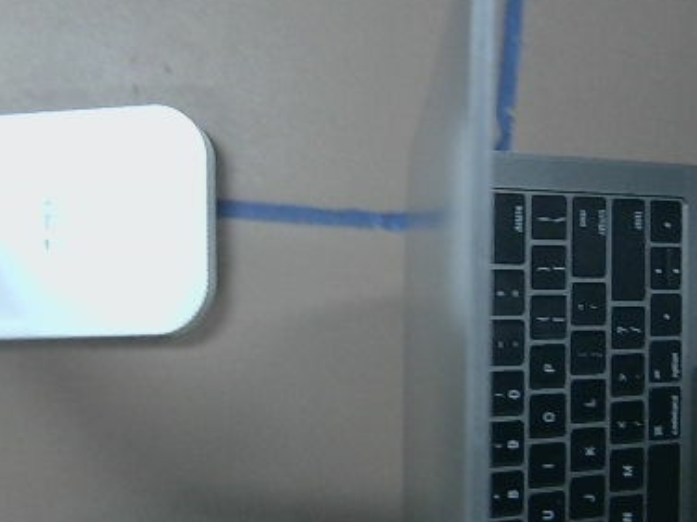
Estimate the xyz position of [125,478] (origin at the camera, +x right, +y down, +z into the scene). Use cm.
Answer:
(-11.8, 11.5, 45.9)

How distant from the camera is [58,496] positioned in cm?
46.3

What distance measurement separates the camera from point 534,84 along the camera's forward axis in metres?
0.452

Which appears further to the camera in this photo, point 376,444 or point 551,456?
point 376,444

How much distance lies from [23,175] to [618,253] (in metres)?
0.317

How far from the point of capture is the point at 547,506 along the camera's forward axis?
0.337 meters

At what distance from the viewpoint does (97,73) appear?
496 millimetres

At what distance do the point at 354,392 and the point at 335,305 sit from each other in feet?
0.153

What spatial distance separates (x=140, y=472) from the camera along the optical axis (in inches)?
18.02

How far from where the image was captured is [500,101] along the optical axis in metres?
0.453

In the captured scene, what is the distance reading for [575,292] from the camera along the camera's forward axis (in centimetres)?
34.4

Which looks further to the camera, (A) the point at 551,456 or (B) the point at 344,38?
(B) the point at 344,38

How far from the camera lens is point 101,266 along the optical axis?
1.530 feet

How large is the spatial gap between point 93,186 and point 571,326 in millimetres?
268

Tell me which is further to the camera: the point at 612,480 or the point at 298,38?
the point at 298,38

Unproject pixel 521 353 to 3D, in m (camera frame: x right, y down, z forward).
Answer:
(0.068, 0.037, 0.337)

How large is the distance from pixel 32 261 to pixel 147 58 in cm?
12.8

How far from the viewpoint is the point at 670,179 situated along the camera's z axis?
35.9cm

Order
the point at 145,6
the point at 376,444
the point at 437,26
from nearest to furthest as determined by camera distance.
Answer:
the point at 376,444
the point at 437,26
the point at 145,6

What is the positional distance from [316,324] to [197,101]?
0.141 m

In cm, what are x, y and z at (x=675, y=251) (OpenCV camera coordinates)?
(13.7, -0.4, 35.7)

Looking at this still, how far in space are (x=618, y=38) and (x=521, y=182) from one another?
0.156 meters

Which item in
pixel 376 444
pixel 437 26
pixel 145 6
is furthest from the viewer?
pixel 145 6
